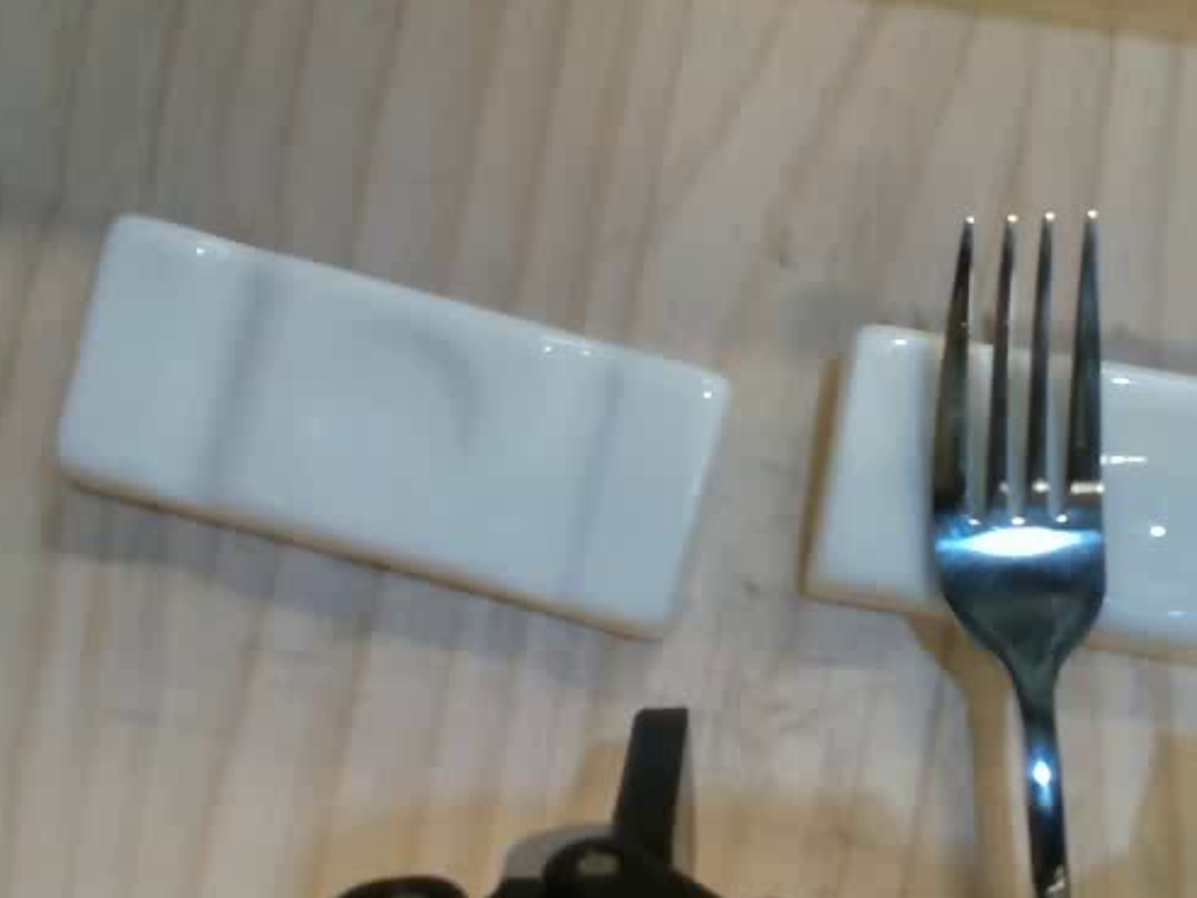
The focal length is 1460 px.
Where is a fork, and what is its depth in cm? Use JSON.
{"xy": [1018, 549], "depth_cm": 22.3}
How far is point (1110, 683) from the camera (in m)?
0.24
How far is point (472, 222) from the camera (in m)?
0.26
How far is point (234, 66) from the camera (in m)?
0.27
